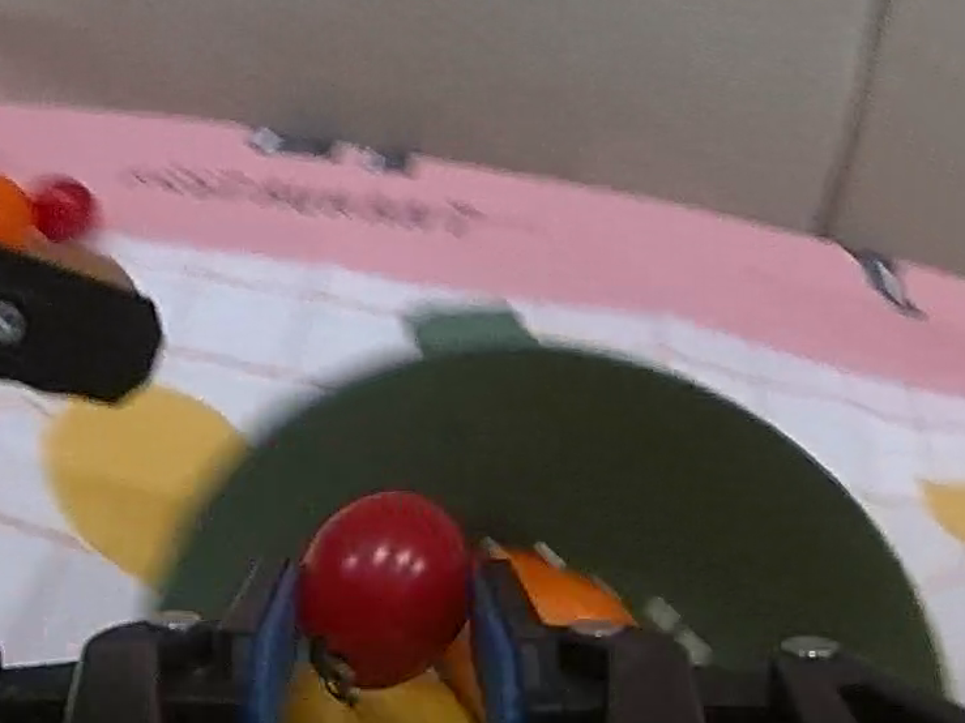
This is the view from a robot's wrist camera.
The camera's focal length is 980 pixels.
<question>Estimate depth: the red tomato. No need to be exact.</question>
<answer>13 cm</answer>
<question>is the red tomato over 1 cm wide
Reply YES or NO.</question>
<answer>YES</answer>
